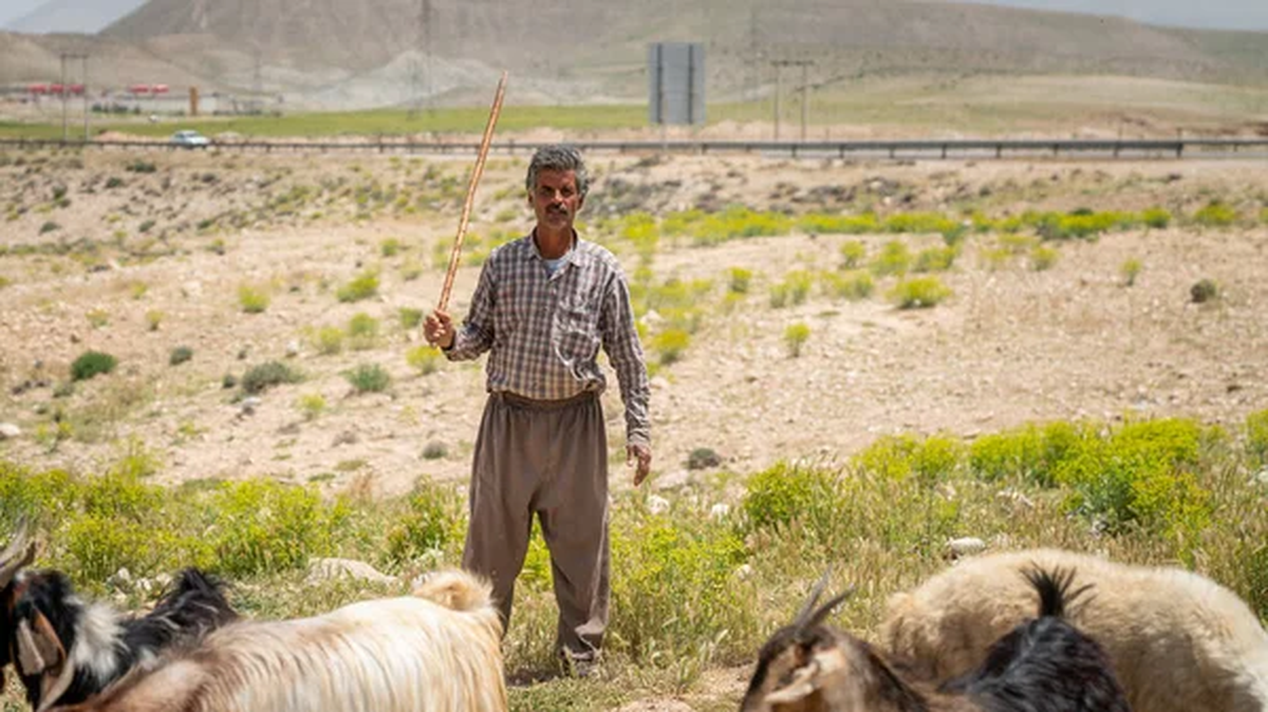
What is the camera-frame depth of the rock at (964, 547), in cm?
769.5
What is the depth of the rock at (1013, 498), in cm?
900.8
